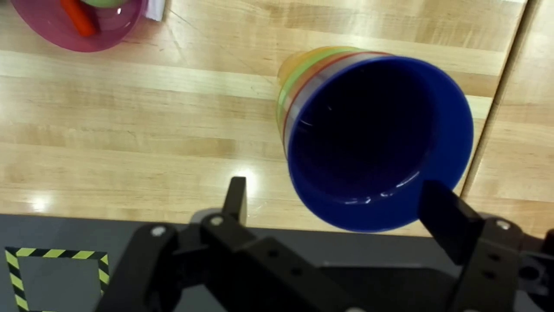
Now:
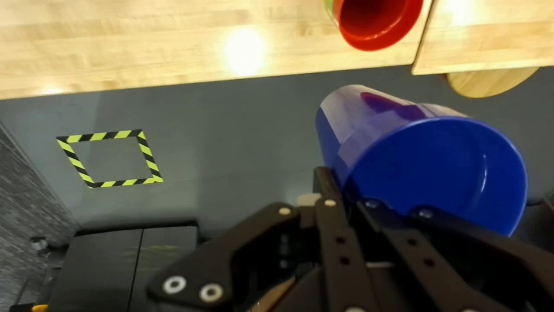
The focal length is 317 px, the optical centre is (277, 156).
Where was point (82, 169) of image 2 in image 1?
[21, 291]
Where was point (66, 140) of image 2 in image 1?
[15, 252]
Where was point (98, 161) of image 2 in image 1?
[43, 284]
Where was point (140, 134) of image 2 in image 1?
[103, 258]
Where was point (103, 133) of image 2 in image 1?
[61, 250]
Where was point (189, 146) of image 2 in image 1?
hidden
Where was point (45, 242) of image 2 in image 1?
out of view
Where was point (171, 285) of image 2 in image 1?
on the gripper
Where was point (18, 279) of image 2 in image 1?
out of view
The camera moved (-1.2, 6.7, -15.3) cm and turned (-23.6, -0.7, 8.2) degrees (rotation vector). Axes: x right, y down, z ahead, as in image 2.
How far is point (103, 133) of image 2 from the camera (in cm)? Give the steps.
Same point in image 1: (61, 250)
Lens distortion: small
With the camera's turn undone = (61, 250) rotated by (23.6, 0.7, -8.2) degrees = (83, 145)
Shift in x = 83 - 103 = -20 px
Pixels from centre = 83 - 277 = -194 px
Depth = (focal length × move right - pixels from centre × move ahead) / shift = (317 × (-1.2) - (-194) × (-15.3)) / (-20) = (-380.4 - 2968.2) / (-20) = -3348.6 / (-20) = 167.4 cm
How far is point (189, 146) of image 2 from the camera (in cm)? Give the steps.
Same point in image 1: hidden, so can't triangulate
Depth ≈ 183.6 cm
